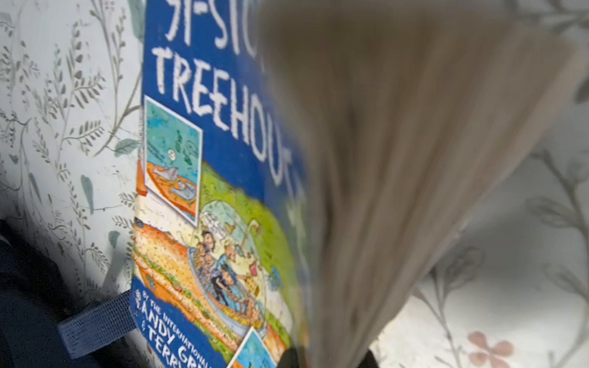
farther from camera: the loose navy strap located at (96,323) than the point at (178,216)? (yes/no) yes
Find the depth of the Treehouse book located at (214,195). No need to be exact. 12 cm
From where this photo was taken, how far away is the point at (575,349)? No need to be exact. 7 cm
Guess how far the point at (504,215) is from the lens. No need to be exact. 8 cm
